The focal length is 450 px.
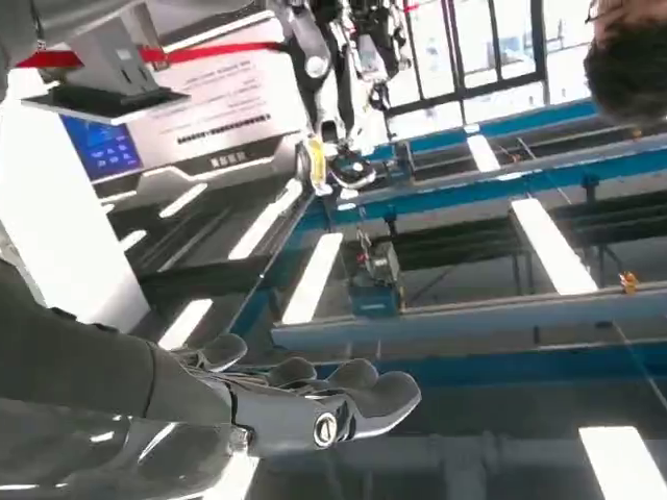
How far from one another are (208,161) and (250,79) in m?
1.372

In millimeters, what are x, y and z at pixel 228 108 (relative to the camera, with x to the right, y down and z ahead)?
(-1560, -2097, 6589)

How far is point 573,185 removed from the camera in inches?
163.63

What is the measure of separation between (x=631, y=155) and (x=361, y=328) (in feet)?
9.689

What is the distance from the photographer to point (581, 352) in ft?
6.991

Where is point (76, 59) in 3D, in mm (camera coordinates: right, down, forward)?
(-789, -586, 1319)

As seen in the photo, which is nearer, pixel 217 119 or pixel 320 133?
pixel 320 133

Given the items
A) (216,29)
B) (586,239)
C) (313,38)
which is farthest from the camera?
(216,29)

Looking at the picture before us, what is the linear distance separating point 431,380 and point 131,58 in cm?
196.1

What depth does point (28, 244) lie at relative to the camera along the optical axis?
2948 millimetres

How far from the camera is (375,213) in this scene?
180.12 inches

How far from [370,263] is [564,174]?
258.0 cm

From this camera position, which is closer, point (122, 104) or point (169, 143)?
point (122, 104)

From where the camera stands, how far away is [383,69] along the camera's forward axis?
13.008ft

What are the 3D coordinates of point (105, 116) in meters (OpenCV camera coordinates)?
(-0.622, -0.366, 1.181)

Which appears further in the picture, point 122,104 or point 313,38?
point 313,38

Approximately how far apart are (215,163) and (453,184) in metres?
3.919

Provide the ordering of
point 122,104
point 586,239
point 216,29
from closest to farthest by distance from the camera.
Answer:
point 122,104
point 586,239
point 216,29

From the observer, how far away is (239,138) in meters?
6.713

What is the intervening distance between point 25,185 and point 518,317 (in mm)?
3301

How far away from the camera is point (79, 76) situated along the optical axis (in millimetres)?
1318

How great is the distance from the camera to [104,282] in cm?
363.8

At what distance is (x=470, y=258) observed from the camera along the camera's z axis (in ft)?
11.744
